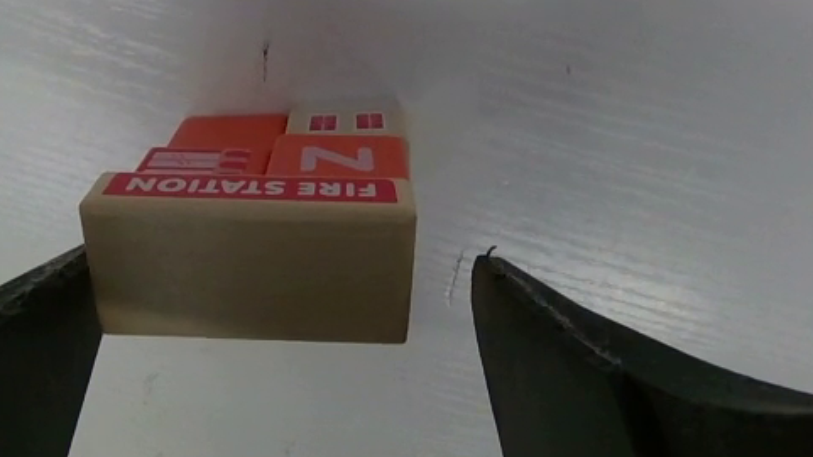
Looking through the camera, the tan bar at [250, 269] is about 119 millimeters away.
